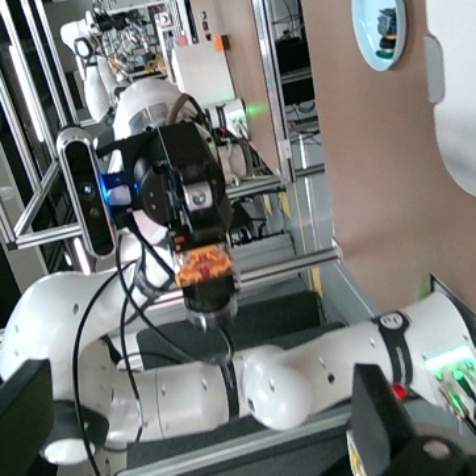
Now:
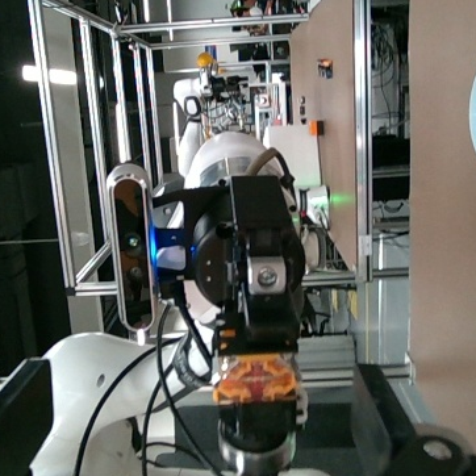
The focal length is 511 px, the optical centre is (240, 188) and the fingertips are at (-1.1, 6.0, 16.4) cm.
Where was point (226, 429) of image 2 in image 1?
[189, 302]
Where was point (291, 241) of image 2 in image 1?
[211, 168]
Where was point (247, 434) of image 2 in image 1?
[204, 302]
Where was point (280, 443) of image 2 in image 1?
[226, 303]
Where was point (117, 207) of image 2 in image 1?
[70, 165]
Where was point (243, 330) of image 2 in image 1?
[189, 235]
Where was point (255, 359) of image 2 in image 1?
[200, 252]
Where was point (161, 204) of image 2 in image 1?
[102, 155]
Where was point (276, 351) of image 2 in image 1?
[213, 244]
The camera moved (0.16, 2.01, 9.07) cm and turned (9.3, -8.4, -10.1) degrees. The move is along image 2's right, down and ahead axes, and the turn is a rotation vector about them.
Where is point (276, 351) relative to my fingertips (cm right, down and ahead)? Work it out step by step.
In image 1: (213, 244)
Lens distortion: small, but there's too little parallax to triangulate reliably
Estimated depth ≈ 21.1 cm
Right of the camera = (x - centre x) × depth / focal length = (276 - 240) × 21.1 / 511 = 1.5 cm
Down from the camera = (y - centre y) × depth / focal length = (351 - 188) × 21.1 / 511 = 6.7 cm
Offset = (right, down, depth) - fingertips = (1.5, 6.7, 21.1) - (-1.1, 6.0, 16.4) = (2.6, 0.7, 4.7) cm
Is that point where the fingertips would close? no
